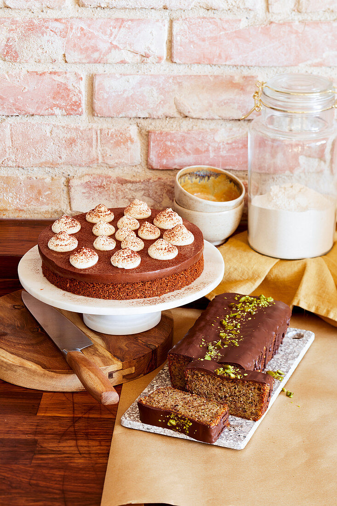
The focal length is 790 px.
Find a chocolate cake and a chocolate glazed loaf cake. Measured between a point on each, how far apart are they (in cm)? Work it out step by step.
Chocolate cake: at (121, 252), depth ≈ 110.7 cm
Chocolate glazed loaf cake: at (232, 336), depth ≈ 109.2 cm
Gap in the image plane ≈ 19.3 cm
Depth gap = 110.7 − 109.2 = 1.5 cm
Total distance = √(gap in the image plane² + depth gap²) = √(19.3² + 1.5²) = 19.4 cm
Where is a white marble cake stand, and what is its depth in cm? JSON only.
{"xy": [119, 309], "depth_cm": 107.5}
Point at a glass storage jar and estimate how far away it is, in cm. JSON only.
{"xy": [293, 168], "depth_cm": 133.1}
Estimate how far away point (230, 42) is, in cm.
131.9
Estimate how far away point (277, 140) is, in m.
1.291
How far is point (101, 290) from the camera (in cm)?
109.6
